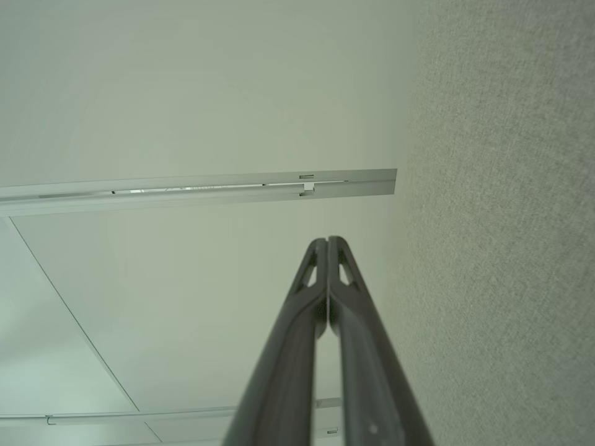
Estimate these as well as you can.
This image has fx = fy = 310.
the surface at (x=193, y=368) to the surface at (x=586, y=425) dist (centimetres):
125.1
camera depth of the surface at (x=405, y=236) (centimetres):
35.6
the surface at (x=586, y=425) depth (from camera) (centimetres):
12.6
viewer distance to the surface at (x=205, y=200) (centimetres):
78.3
the surface at (x=193, y=368) z distance from camera (centimetres):
116.8
range to the surface at (x=427, y=367) (centimetres):
29.6
the surface at (x=483, y=280) camera depth (centimetres):
20.0
